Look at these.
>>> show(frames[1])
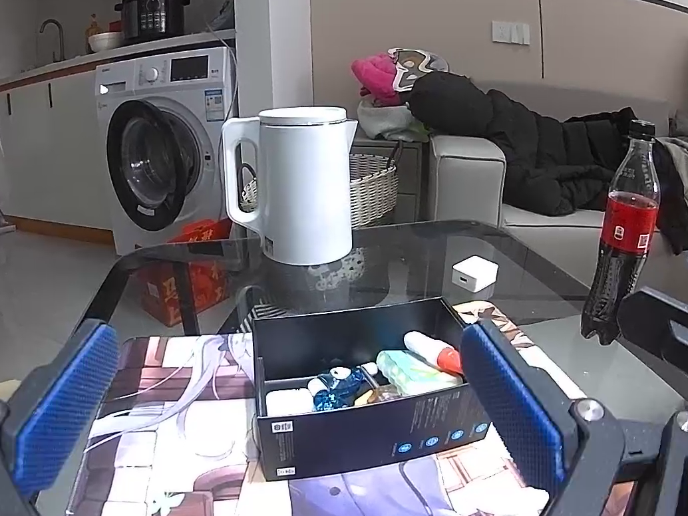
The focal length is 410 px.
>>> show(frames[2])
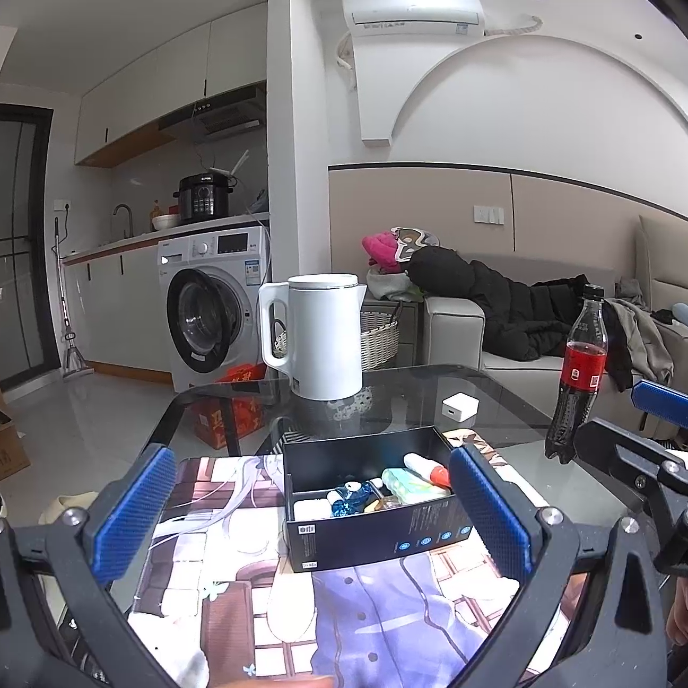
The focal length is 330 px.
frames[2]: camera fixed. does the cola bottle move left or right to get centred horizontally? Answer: left
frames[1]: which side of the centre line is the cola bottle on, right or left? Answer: right
